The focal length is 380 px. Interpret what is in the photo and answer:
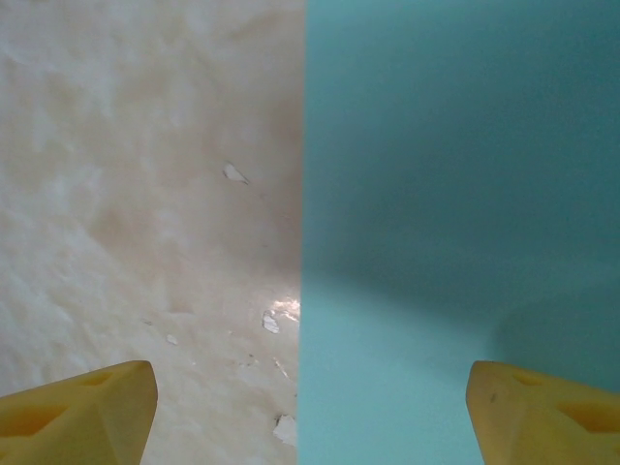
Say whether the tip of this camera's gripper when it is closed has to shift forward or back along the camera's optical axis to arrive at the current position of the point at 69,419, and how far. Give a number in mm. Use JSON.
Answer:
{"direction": "back", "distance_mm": 29}

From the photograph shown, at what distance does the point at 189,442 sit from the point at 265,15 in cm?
17.5

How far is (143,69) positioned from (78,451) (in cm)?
13.0

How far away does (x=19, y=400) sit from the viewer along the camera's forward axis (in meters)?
0.071

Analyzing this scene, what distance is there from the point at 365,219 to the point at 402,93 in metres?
0.036

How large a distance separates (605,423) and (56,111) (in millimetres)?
223

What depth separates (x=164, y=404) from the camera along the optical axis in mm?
175

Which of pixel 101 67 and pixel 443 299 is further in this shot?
pixel 101 67

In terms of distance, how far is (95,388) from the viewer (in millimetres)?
75

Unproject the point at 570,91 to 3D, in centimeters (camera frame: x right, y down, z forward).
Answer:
(5.7, -3.2, 8.3)

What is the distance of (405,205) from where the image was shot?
0.346 feet

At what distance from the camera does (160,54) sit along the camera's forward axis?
139 mm

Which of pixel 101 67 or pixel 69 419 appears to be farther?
pixel 101 67

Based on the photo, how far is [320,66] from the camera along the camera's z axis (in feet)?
0.361

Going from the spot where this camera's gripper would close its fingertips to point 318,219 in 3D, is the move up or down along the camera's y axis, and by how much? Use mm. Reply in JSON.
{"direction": "up", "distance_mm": 41}

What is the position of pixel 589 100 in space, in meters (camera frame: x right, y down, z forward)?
(0.061, -0.030, 0.082)

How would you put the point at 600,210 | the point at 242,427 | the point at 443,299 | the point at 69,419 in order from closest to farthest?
the point at 69,419, the point at 600,210, the point at 443,299, the point at 242,427

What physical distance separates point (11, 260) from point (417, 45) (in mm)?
248

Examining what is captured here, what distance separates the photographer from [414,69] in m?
0.098

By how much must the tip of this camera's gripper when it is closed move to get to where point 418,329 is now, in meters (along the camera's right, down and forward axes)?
(0.031, -0.008, 0.017)

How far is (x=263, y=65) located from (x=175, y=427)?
0.159m

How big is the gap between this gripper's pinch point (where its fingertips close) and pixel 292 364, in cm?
4.3

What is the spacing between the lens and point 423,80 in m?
0.097

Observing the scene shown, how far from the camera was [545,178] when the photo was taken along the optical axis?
0.088 m

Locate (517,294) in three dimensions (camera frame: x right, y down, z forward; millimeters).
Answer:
(53, 15, 96)

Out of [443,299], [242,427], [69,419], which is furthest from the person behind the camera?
[242,427]

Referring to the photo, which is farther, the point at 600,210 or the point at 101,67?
the point at 101,67
